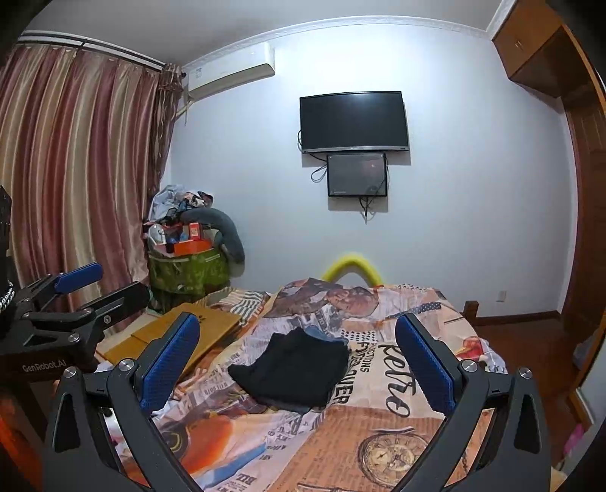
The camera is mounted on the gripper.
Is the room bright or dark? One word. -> Bright
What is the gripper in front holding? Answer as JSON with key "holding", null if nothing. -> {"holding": null}
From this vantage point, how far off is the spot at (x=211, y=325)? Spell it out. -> Eighty-five centimetres.
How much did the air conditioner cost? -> I can't tell its price from the photo.
